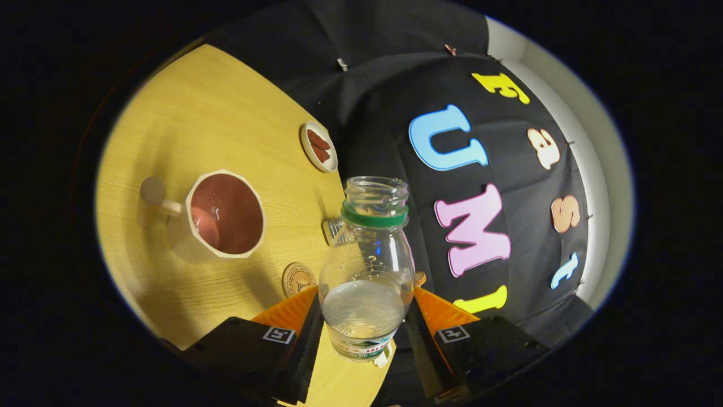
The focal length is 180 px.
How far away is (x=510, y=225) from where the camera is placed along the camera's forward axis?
610 millimetres

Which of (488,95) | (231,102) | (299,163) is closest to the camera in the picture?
(231,102)

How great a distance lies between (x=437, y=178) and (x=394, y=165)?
178 millimetres

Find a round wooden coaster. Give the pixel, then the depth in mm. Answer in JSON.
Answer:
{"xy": [297, 278], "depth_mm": 300}

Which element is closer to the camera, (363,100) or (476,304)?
(476,304)

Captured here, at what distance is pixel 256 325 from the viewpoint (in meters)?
0.064

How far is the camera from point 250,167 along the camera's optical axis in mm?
292

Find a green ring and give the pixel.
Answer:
[374,221]

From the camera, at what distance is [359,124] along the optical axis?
0.748 metres

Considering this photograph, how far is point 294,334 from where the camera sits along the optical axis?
6.6 centimetres

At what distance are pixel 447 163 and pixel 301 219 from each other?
583 millimetres

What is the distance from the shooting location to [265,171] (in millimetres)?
337

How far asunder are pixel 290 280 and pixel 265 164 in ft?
0.900

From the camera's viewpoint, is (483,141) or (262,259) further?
(483,141)

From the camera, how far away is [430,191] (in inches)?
26.67

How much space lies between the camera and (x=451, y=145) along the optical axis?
0.657 metres

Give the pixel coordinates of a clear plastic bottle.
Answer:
(367, 272)

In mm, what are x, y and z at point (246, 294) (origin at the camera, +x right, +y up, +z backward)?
(-160, -127, -185)

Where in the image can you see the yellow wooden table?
(214, 112)

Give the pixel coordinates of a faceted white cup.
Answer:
(217,217)

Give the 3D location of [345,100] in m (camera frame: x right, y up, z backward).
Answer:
(-0.102, 0.637, -0.776)

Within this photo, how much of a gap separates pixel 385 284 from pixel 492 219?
2.401 feet

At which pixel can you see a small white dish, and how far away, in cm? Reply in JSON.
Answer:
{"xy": [319, 146], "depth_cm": 61.3}
